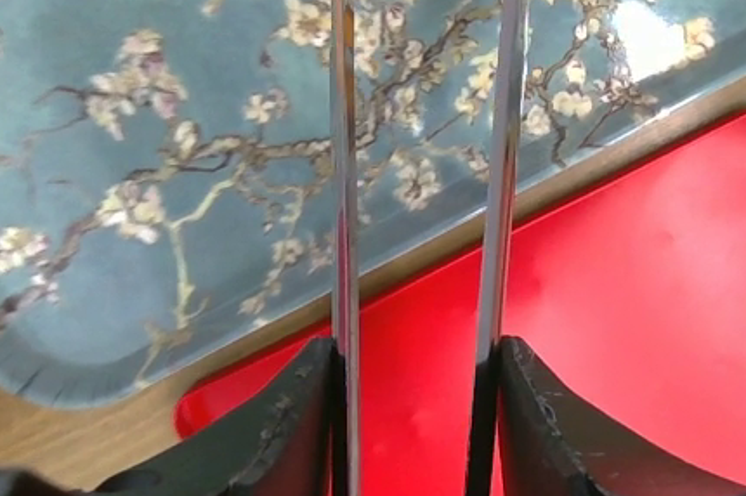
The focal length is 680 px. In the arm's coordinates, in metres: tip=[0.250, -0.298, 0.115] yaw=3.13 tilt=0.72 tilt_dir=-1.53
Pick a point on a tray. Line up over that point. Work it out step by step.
Tray: pixel (98, 77)
Going straight down, the gripper lands at: (434, 277)
Offset right in the picture ≈ -0.118 m
Offset up in the picture ≈ 0.073 m
Picture right, in the arm's axes = (cos(yaw), sin(yaw)) = (cos(3.13), sin(3.13)) = (-1.000, 0.012)
Picture up, in the arm's axes = (-sin(yaw), cos(yaw)) = (-0.012, -1.000)
Move = offset right × picture right + offset up × picture up = -0.118 × (-1.000, 0.012) + 0.073 × (-0.012, -1.000) = (0.117, -0.074) m
New position = tip + move = (0.250, -0.298) + (0.117, -0.074) = (0.367, -0.372) m
Length of the move = √(0.117² + (-0.074)²) = 0.138 m
Lined up before moving (within 0.02 m)? 0.138 ≥ 0.02, so no
